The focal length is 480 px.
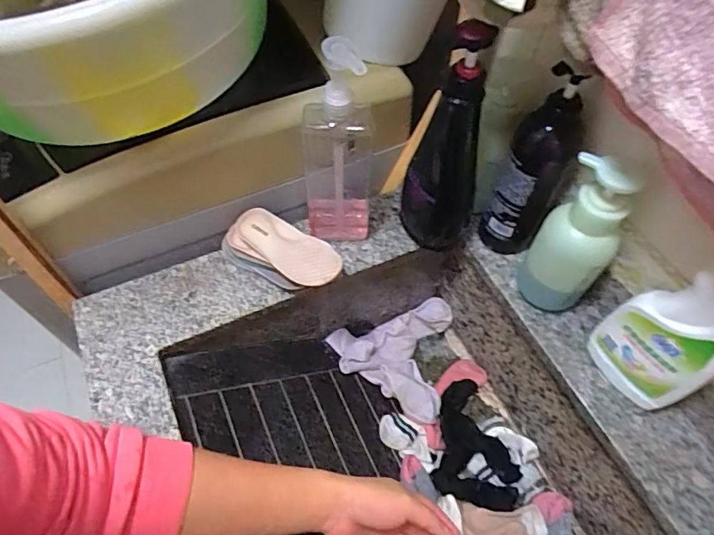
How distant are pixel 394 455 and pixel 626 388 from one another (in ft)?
0.946

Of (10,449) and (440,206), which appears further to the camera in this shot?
(440,206)

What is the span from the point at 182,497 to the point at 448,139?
0.420m

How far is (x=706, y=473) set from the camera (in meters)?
0.482

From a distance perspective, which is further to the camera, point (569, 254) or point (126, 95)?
point (569, 254)

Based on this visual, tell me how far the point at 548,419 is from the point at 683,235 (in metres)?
0.285

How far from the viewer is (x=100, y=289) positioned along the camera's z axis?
1.924ft

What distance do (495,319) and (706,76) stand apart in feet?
1.281

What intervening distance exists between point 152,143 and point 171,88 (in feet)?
0.248

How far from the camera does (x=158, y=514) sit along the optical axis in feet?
1.141

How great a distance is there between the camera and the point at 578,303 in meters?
0.590

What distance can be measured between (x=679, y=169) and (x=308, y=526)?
0.415 meters

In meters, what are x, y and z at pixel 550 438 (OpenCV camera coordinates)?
(0.252, 0.224, 0.628)

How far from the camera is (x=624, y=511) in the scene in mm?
534

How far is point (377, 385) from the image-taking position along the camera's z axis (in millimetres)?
700

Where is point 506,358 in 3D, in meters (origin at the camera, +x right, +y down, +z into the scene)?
(0.203, 0.126, 0.661)

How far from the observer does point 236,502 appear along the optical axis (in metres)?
0.380

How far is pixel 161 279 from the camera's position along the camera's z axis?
591 millimetres

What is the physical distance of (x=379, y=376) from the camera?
0.706m

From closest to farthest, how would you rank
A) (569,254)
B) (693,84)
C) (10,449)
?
(10,449)
(693,84)
(569,254)

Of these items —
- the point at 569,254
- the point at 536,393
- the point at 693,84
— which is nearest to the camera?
the point at 693,84

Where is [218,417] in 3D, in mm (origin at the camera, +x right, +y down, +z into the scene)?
(-160, 174, 550)

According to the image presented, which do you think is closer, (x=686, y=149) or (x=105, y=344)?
(x=686, y=149)
